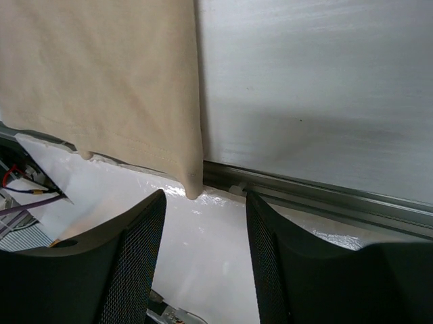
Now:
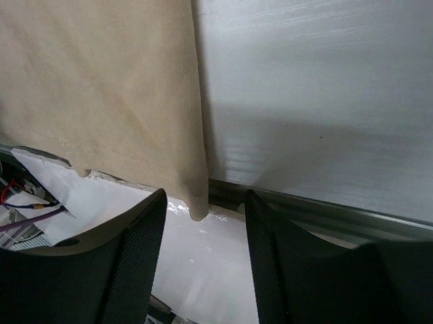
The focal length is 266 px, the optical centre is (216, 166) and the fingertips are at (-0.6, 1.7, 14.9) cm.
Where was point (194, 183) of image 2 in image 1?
[190, 163]
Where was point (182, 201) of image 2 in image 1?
[178, 182]
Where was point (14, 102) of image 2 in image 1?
[23, 88]
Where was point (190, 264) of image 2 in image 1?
[184, 247]
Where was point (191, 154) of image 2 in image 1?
[188, 137]
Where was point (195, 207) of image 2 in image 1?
[191, 185]
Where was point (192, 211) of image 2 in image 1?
[188, 190]
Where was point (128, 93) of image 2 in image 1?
[135, 79]
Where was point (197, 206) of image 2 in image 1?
[193, 184]
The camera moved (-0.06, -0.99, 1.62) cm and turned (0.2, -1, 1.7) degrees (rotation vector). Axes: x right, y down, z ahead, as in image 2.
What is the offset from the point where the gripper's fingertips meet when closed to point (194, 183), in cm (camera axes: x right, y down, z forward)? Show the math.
In image 1: (190, 163)
Lens distortion: small
With the camera's turn undone = (190, 163) rotated by (-0.2, 1, -1.7) degrees = (195, 165)
Disparity in y = 165 - 183 = -18 px
Pixels from centre = 165 - 166 = -1 px
Depth = (focal length * move down - pixels from centre * move ahead) / disparity = (266 * (-0.99) - (-1) * 1.62) / (-18) = (-263.34 - (-1.62)) / (-18) = -261.72 / (-18) = 14.5 cm
Right of the camera = (x - centre x) * depth / focal length = (194 - 216) * 14.5 / 266 = -1.2 cm
Down from the camera = (y - centre y) * depth / focal length = (183 - 166) * 14.5 / 266 = 0.9 cm
From the fingertips = (right, down, depth) - fingertips = (-1.2, 0.9, 14.5) - (-0.6, 1.7, 14.9) = (-0.6, -0.8, -0.4) cm
Between the fingers? yes
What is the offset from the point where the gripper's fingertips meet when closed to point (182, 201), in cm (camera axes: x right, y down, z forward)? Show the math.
In image 1: (178, 182)
Lens distortion: small
With the camera's turn undone = (178, 182) rotated by (-0.2, 1, -1.7) degrees = (183, 184)
Disparity in y = 184 - 201 = -17 px
Pixels from centre = 184 - 166 = 18 px
Depth = (focal length * move down - pixels from centre * move ahead) / disparity = (266 * (-0.99) - 18 * 1.62) / (-17) = (-263.34 - 29.16) / (-17) = -292.5 / (-17) = 17.2 cm
Right of the camera = (x - centre x) * depth / focal length = (182 - 216) * 17.2 / 266 = -2.2 cm
Down from the camera = (y - centre y) * depth / focal length = (201 - 166) * 17.2 / 266 = 2.3 cm
From the fingertips = (right, down, depth) - fingertips = (-2.2, 2.3, 17.2) - (-0.6, 1.7, 14.9) = (-1.6, 0.6, 2.3) cm
Between the fingers? no
